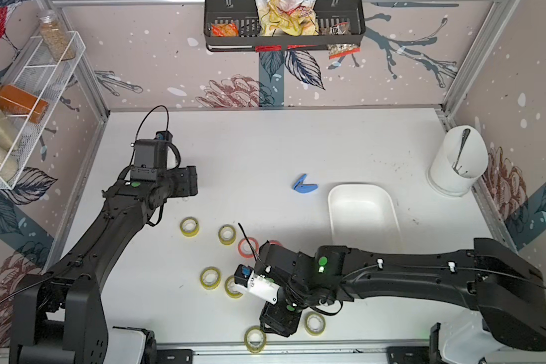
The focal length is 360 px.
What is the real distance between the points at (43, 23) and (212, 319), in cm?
79.2
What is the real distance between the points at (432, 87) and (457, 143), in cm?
32.4
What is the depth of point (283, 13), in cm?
86.8
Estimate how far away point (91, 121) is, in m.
1.23
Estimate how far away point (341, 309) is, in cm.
65.3
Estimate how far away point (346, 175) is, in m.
1.05
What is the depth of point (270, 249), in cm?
62.1
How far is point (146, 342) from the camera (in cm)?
65.8
